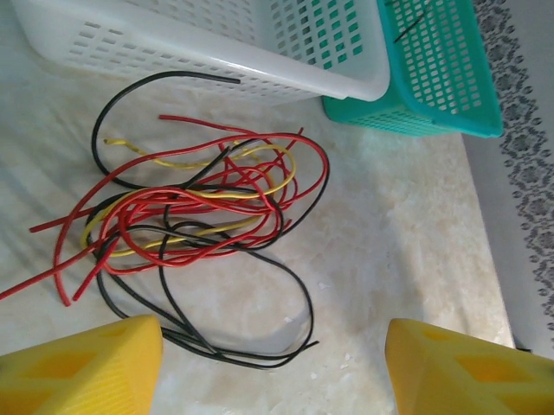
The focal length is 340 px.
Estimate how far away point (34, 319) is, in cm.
18.1
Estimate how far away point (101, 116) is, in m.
0.21
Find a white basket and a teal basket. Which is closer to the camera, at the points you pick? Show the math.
White basket: at (289, 49), depth ≈ 31.4 cm
Teal basket: at (441, 92), depth ≈ 47.4 cm
Compare the depths: 31.4 < 47.4
Closer: white basket
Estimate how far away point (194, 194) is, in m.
0.22
